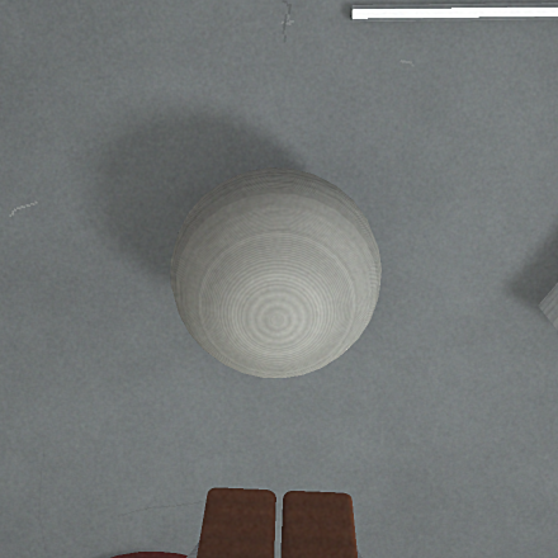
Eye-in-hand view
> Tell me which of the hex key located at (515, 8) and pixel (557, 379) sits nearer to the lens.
the hex key located at (515, 8)
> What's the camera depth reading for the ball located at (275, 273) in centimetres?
about 16.8 cm
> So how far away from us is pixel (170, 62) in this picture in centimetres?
about 20.1 cm
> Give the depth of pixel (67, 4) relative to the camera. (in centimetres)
about 19.4 cm
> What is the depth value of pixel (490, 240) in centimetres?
about 22.5 cm
